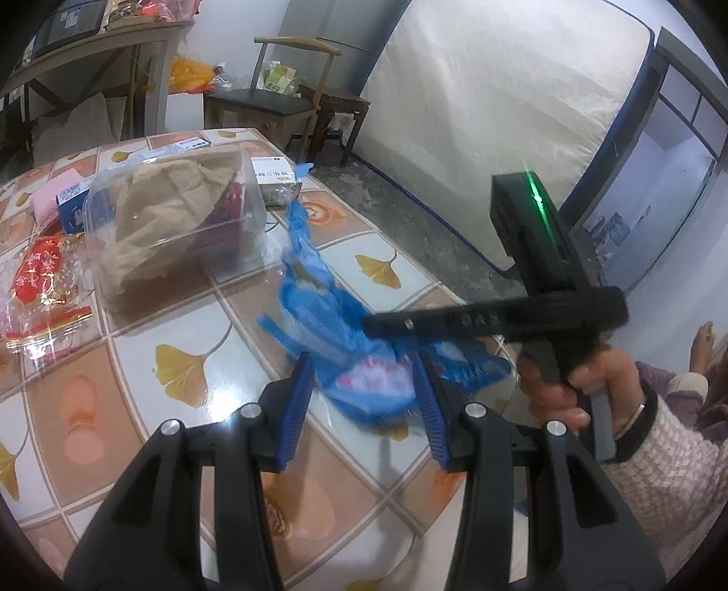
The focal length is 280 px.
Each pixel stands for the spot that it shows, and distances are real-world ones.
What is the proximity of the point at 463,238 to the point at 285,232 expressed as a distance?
1.352 metres

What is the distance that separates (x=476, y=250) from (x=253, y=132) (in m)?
1.277

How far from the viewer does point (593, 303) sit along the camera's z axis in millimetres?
109

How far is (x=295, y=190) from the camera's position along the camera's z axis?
0.288 meters

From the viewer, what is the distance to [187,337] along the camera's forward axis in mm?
163

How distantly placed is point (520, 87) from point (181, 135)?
1454 mm

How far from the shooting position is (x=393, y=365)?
18.2 cm

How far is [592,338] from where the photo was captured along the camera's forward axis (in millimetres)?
117

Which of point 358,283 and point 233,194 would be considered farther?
point 358,283

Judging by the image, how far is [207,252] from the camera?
18.3cm

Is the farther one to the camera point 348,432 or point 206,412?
point 348,432

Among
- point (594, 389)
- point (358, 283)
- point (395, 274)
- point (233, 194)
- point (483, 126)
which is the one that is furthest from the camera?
point (483, 126)

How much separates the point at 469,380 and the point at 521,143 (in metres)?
1.370

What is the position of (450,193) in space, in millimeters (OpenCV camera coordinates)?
(462, -528, 1404)

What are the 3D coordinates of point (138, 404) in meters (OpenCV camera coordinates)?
(-0.140, 0.070, 0.119)

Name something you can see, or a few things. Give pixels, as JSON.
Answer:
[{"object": "clear plastic container", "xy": [177, 227]}]

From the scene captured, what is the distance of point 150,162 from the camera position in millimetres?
138

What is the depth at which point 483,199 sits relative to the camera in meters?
1.298
